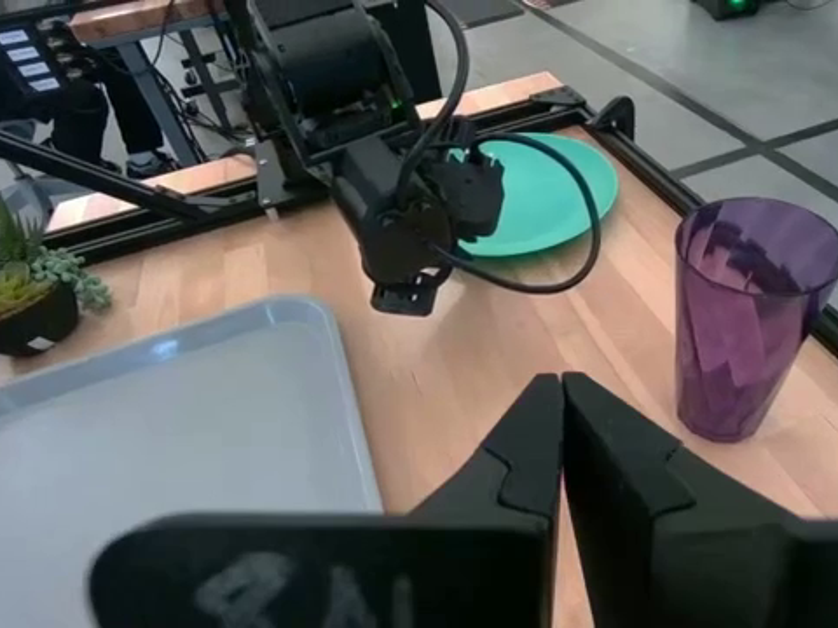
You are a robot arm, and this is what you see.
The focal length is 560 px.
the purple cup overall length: 6.2 inches
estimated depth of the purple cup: 14.4 inches
